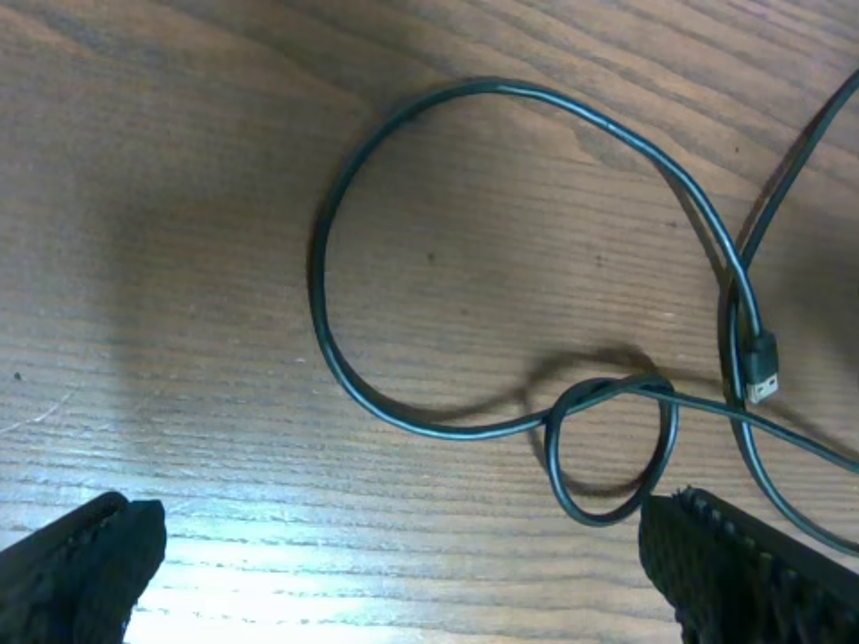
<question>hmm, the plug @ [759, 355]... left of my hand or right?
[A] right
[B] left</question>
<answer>[A]</answer>
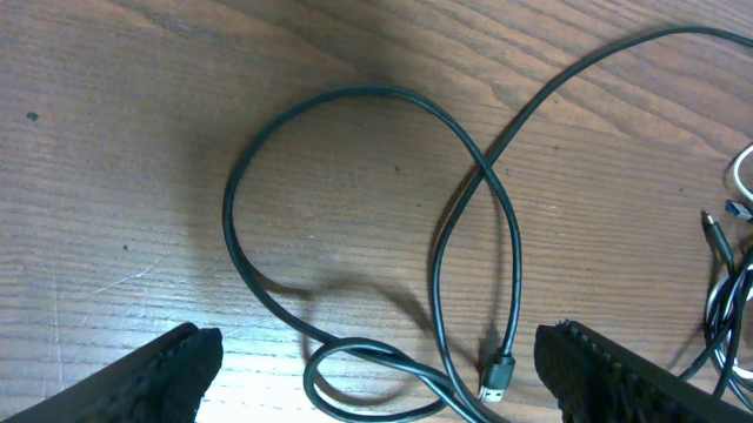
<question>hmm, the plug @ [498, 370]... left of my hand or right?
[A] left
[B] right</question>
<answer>[B]</answer>
